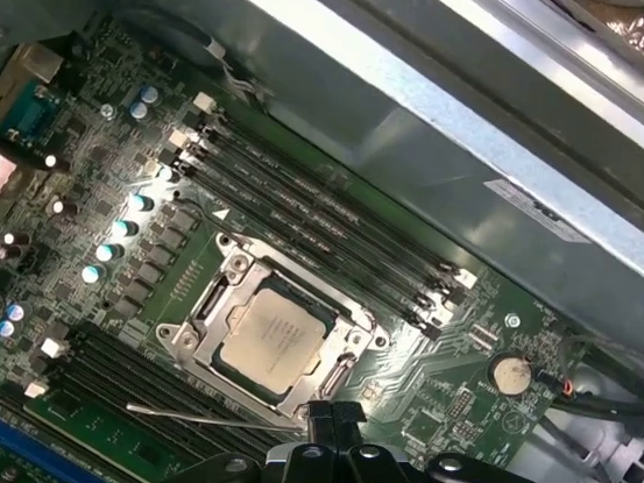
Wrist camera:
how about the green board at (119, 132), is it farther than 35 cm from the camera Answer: no
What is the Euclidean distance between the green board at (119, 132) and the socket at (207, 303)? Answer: roughly 9.6 cm
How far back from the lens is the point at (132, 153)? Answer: roughly 22.7 cm
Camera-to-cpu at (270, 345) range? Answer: roughly 22.9 cm
